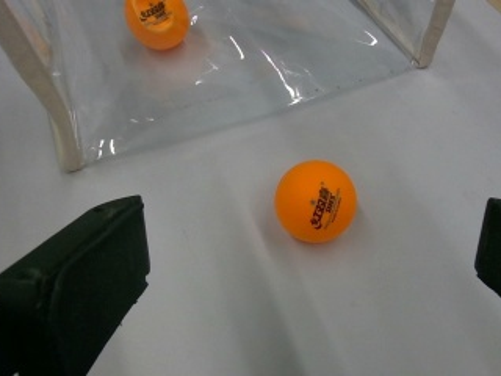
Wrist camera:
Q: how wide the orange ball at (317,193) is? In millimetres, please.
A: 37 millimetres
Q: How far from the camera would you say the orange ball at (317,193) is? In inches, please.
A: Roughly 5.9 inches.
